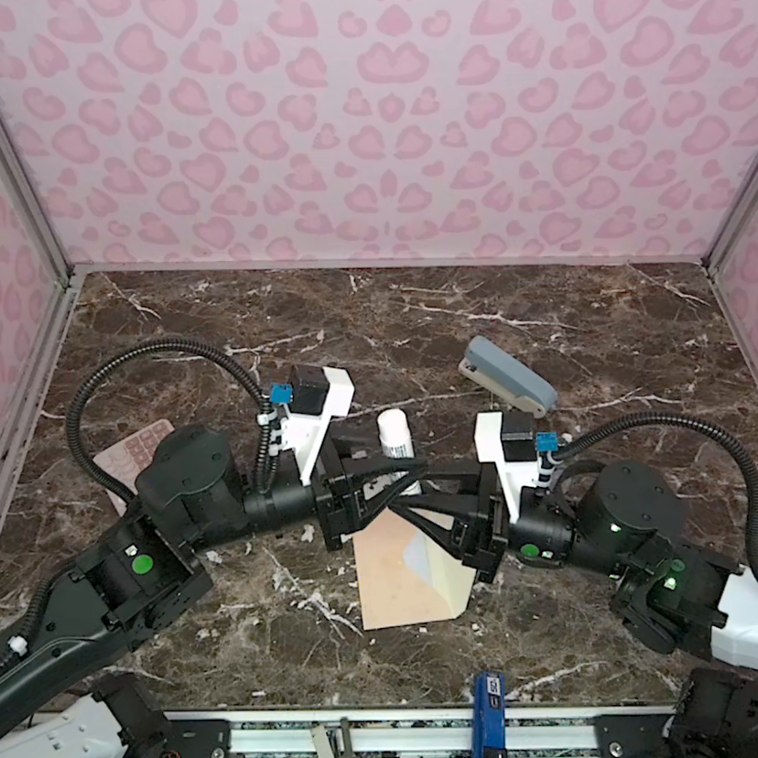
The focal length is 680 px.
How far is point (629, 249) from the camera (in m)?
1.25
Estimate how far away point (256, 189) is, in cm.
114.8
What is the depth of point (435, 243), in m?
1.23
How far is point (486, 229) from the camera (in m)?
1.22
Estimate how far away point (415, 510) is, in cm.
60.7
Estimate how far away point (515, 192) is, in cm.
115.9
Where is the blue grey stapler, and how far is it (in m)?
(484, 362), 1.032 m
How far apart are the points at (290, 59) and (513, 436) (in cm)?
67.8
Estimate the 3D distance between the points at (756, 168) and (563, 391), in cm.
47.8
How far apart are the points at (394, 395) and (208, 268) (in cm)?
43.1
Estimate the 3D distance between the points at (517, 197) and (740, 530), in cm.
60.1
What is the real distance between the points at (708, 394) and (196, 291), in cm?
85.2
